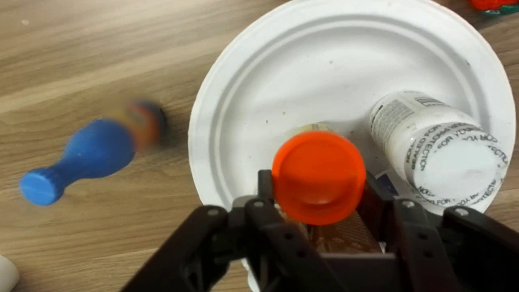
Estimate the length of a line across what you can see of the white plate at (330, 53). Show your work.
Real span ≈ 19.6 cm
Edges: (191, 117), (498, 60)
Span in pixels = √((498 − 191)² + (117 − 60)²) = 312 px
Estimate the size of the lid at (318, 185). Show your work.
Real span ≈ 5.0 cm
Edges: (318, 131), (318, 224)
Span in pixels = 224 − 131 = 93 px
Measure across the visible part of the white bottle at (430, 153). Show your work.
Real span ≈ 4.4 cm
Edges: (406, 180), (467, 115)
Span in pixels = √((467 − 406)² + (180 − 115)²) = 89 px
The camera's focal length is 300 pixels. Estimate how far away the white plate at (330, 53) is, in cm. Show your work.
Depth = focal length × real span ÷ span in pixels = 300 × 19.6 ÷ 312 = 18.8 cm
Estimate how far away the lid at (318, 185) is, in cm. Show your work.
Depth = focal length × real span ÷ span in pixels = 300 × 5.0 ÷ 93 = 16.1 cm
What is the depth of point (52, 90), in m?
0.233
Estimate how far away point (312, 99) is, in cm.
21.5
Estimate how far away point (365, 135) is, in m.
0.221
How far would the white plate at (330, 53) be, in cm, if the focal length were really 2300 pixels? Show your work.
Depth = focal length × real span ÷ span in pixels = 2300 × 19.6 ÷ 312 = 144.5 cm
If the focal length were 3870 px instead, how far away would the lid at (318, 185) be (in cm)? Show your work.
Depth = focal length × real span ÷ span in pixels = 3870 × 5.0 ÷ 93 = 208.1 cm
